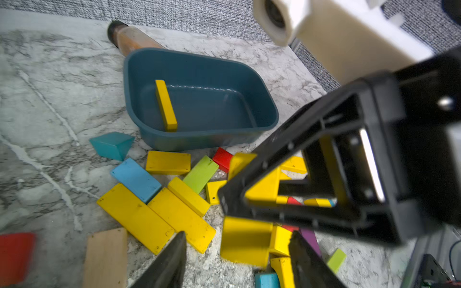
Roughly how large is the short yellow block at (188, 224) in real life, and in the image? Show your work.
Real span: about 8.8 cm
Edge pixels: (155, 196), (209, 243)
Apparent span = sqrt((209 - 155)^2 + (243 - 196)^2) = 72 px
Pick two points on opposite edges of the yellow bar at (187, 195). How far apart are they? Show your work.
Real span: about 5.9 cm
Edge pixels: (170, 181), (206, 211)
Apparent span = sqrt((206 - 170)^2 + (211 - 181)^2) = 47 px
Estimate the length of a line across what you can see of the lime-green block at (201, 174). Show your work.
Real span: about 3.0 cm
Edge pixels: (193, 167), (209, 180)
Apparent span = sqrt((209 - 193)^2 + (180 - 167)^2) = 21 px
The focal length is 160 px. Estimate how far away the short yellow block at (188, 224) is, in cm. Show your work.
Depth = focal length * real span / apparent span = 160 * 8.8 / 72 = 19.6 cm
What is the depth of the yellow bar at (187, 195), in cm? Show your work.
Depth = focal length * real span / apparent span = 160 * 5.9 / 47 = 20.1 cm
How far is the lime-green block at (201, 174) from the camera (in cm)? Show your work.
Depth = focal length * real span / apparent span = 160 * 3.0 / 21 = 22.9 cm
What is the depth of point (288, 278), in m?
0.203
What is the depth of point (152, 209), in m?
0.196
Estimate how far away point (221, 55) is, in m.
0.434
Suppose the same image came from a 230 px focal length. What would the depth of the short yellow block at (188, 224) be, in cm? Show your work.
Depth = focal length * real span / apparent span = 230 * 8.8 / 72 = 28.1 cm
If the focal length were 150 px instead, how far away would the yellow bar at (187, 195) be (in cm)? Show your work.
Depth = focal length * real span / apparent span = 150 * 5.9 / 47 = 18.8 cm
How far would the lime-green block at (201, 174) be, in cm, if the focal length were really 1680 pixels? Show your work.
Depth = focal length * real span / apparent span = 1680 * 3.0 / 21 = 240.0 cm
